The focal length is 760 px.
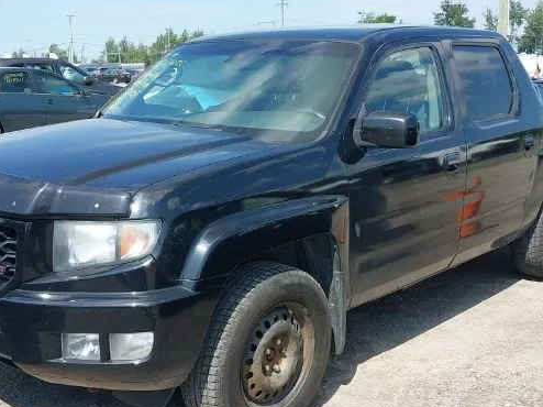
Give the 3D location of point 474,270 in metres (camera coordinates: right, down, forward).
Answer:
(1.71, 0.56, 6.46)

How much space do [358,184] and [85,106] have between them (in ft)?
35.7

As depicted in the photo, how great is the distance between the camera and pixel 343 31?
4528 millimetres

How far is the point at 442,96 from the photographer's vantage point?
4.69 m

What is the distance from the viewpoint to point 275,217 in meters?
3.40

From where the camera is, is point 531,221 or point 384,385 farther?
point 531,221

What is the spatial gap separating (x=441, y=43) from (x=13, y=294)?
10.1ft

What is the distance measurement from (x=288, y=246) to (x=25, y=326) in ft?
4.18

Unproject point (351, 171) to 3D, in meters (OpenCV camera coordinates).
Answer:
(0.40, -0.16, 3.86)

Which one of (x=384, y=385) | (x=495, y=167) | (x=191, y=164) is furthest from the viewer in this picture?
(x=495, y=167)

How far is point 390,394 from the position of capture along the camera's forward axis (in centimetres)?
407

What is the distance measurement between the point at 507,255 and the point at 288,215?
3.96 metres

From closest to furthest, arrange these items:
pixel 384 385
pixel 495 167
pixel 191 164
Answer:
pixel 191 164 → pixel 384 385 → pixel 495 167

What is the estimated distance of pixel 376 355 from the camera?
4.60 metres

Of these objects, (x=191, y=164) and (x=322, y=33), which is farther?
(x=322, y=33)

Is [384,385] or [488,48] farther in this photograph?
[488,48]

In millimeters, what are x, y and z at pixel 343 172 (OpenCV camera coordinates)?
(360, -157, 3813)

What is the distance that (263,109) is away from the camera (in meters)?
4.07

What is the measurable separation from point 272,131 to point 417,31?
4.57ft

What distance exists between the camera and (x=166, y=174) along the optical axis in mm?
3174

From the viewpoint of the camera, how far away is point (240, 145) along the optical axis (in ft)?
11.9

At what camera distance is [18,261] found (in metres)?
3.08

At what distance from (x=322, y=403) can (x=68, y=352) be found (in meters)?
1.50
